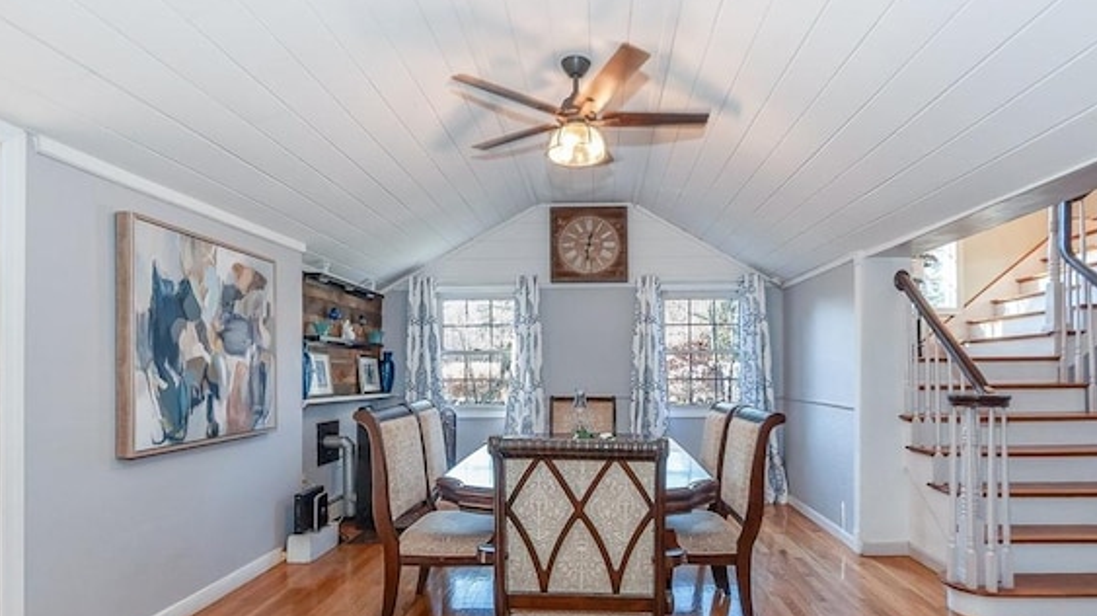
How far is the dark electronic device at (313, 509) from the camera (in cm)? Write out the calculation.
Opposite edges: (311, 486), (311, 532)
Actual size ≈ 28.4 cm
Apparent size = 532 − 486 = 46 px
Focal length ≈ 650 px
Distance from the camera = focal length × actual size / apparent size = 650 × 28.4 / 46 = 401.3 cm
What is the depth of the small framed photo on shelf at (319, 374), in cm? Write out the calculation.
Opposite edges: (320, 353), (320, 396)
Actual size ≈ 32.2 cm
Apparent size = 396 − 353 = 43 px
Distance from the camera = focal length × actual size / apparent size = 650 × 32.2 / 43 = 486.7 cm
